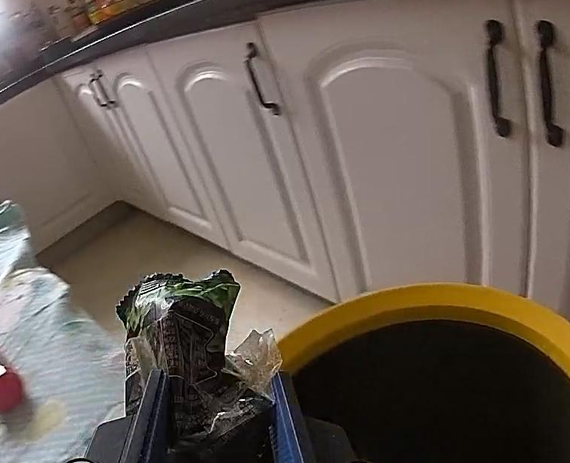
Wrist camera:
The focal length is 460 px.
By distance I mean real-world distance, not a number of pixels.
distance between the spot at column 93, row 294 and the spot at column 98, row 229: 0.41 m
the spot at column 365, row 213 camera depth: 0.73 m
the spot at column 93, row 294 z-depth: 1.43 m
